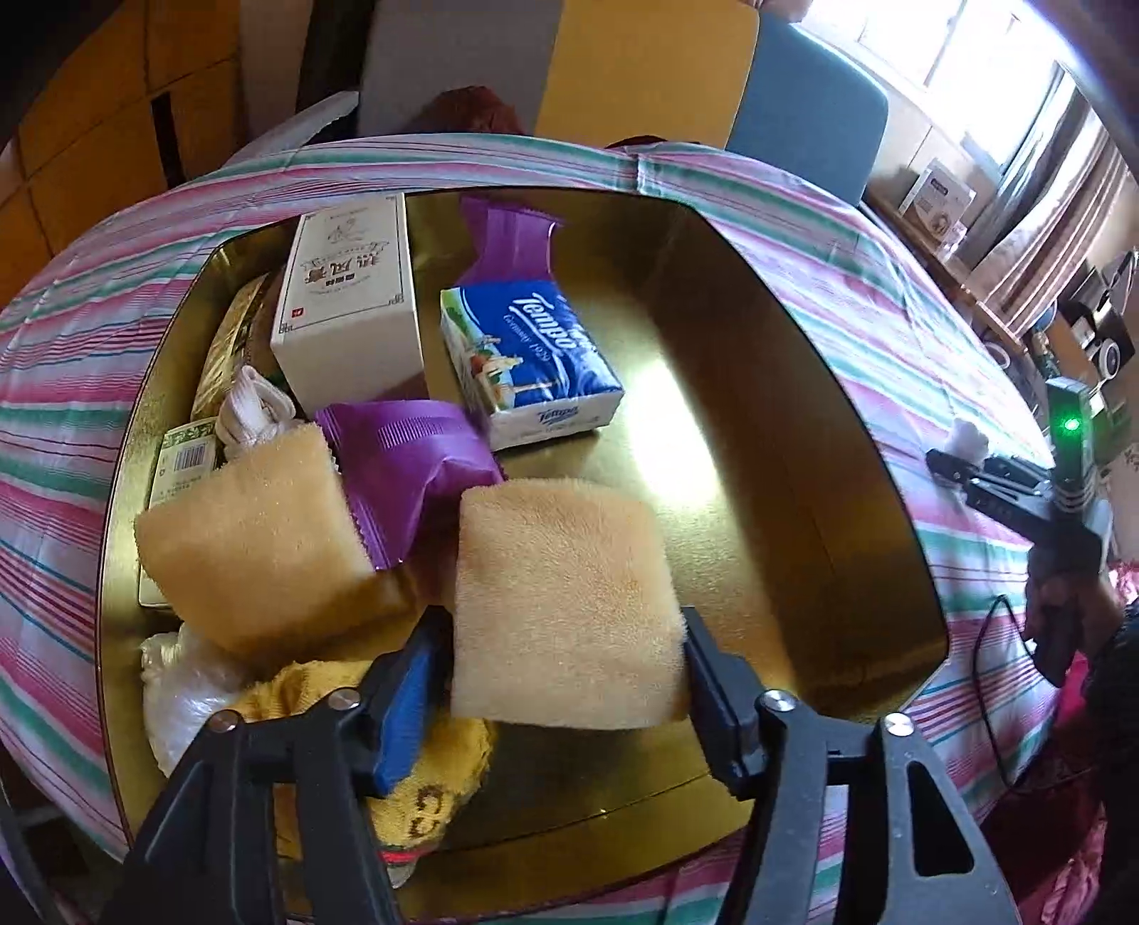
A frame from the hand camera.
Grasp planning: width of the yellow sponge at [567, 611]? Roughly is fine. Reply in plain English. Probably around 5cm.
How much distance separates the camera from the purple snack packet at [409, 457]? Roughly is fine. Reply in plain English. I'd estimate 12cm.
Find the distance between the tissue pack at [535, 377] and the camera. Roughly is fine. Reply in plain English. I'd estimate 15cm.
How much is the distance from the purple snack packet at [409, 457] to the white box at [346, 329]? Roughly is fine. Reply in plain English. Approximately 5cm.
